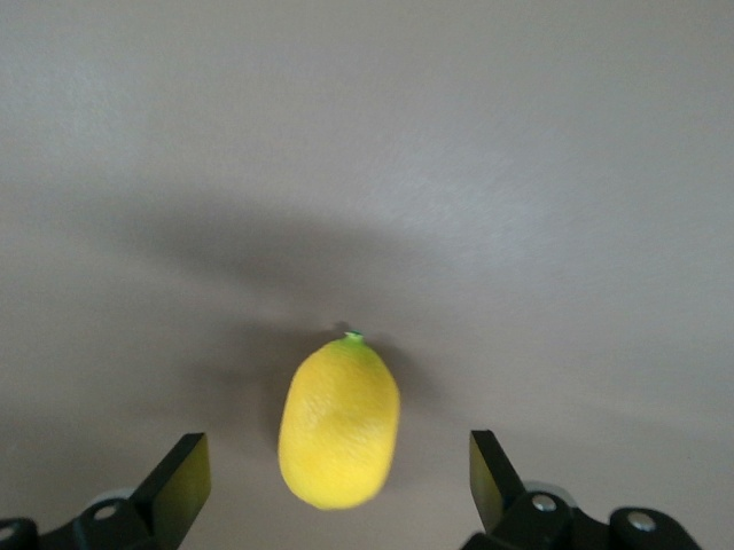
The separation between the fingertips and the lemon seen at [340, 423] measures 4.9 centimeters.
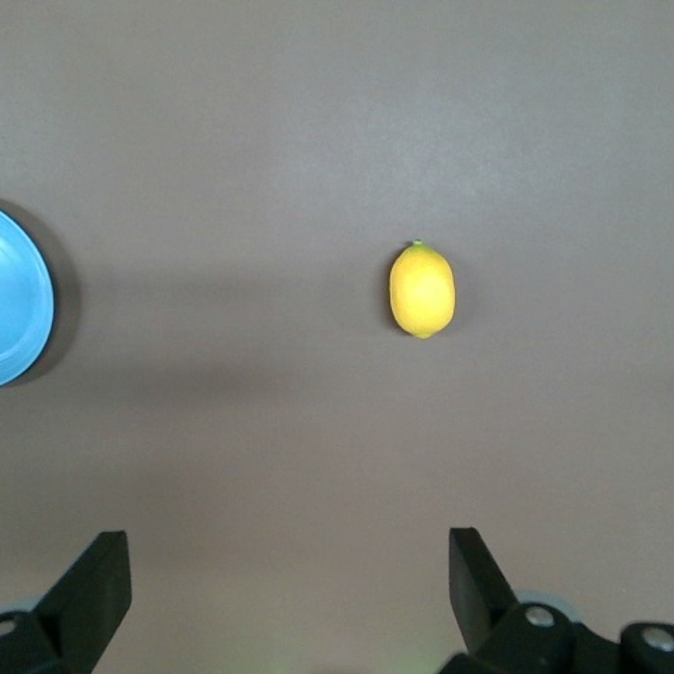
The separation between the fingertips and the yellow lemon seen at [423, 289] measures 36.5 centimeters.
